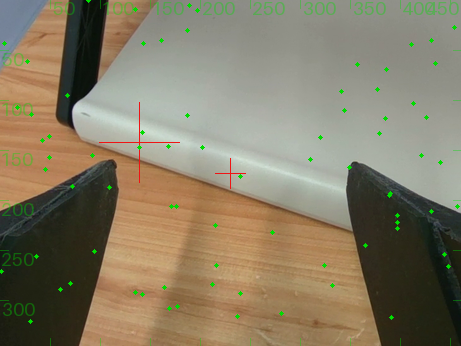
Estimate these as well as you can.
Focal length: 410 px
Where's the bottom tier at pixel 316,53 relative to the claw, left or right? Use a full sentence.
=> For alignment with the bottom tier at pixel 316,53, the direction of travel is right.
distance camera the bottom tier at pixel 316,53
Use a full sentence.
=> Looking through the camera, the bottom tier at pixel 316,53 is about 266 millimetres away.
